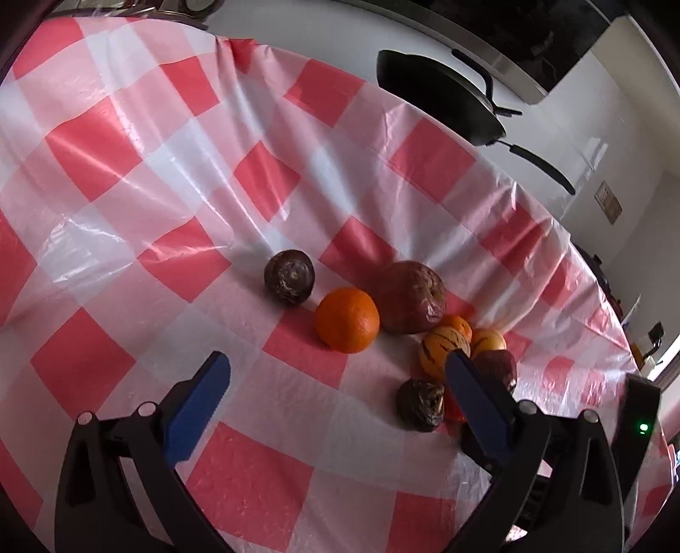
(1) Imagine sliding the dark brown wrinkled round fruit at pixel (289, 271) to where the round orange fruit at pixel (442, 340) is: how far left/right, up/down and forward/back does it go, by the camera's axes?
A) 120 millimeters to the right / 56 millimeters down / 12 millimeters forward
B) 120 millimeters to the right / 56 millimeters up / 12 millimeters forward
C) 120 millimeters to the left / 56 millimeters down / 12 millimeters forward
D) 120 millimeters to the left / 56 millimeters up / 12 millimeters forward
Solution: A) 120 millimeters to the right / 56 millimeters down / 12 millimeters forward
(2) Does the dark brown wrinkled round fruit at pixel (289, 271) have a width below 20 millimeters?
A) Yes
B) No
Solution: B) No
